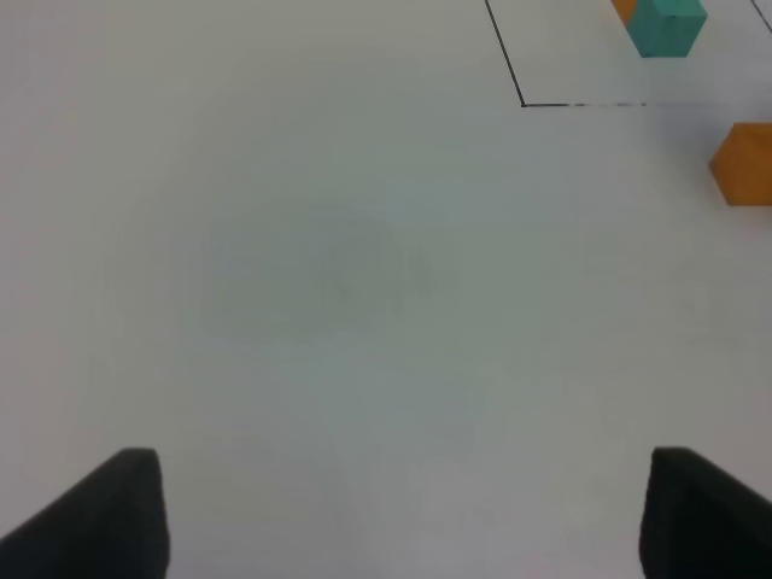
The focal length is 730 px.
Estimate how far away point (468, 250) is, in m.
0.45
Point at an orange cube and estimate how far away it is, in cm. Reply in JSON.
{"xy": [742, 164], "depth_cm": 48.0}
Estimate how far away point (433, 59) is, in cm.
54.3
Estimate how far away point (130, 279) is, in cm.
40.8
